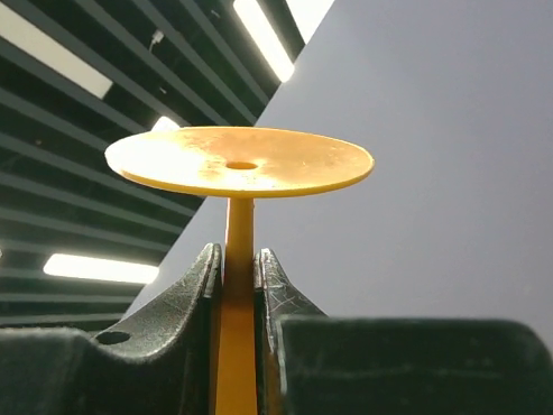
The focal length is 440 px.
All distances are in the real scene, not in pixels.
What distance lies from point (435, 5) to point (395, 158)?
8.37 inches

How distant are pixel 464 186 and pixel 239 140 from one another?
0.46m

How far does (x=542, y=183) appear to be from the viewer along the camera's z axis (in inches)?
20.04

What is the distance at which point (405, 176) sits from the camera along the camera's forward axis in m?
0.57

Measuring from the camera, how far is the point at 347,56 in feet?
2.05

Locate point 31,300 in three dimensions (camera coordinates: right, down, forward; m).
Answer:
(-1.414, 0.535, 2.485)

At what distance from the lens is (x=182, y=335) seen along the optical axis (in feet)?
0.24

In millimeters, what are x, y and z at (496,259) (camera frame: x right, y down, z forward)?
(253, 60, 515)

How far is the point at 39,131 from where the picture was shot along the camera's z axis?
189.6cm

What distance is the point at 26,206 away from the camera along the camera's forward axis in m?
2.10

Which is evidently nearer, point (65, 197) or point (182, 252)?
point (182, 252)

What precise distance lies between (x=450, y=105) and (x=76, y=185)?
2133 mm

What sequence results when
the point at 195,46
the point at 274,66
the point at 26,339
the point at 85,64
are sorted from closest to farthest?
the point at 26,339
the point at 85,64
the point at 195,46
the point at 274,66

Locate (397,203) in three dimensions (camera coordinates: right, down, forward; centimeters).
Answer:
(15.4, -0.5, 56.8)

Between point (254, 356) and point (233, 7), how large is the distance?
233.7cm

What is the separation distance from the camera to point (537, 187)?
0.51 m

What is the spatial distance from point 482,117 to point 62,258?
8.088 ft

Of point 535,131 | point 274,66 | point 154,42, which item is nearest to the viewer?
point 535,131

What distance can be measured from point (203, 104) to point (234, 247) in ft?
8.07

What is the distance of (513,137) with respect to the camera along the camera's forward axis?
1.733 ft

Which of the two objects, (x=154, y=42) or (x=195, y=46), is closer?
(x=154, y=42)

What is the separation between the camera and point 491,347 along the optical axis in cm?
3.4

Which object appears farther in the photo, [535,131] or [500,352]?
[535,131]
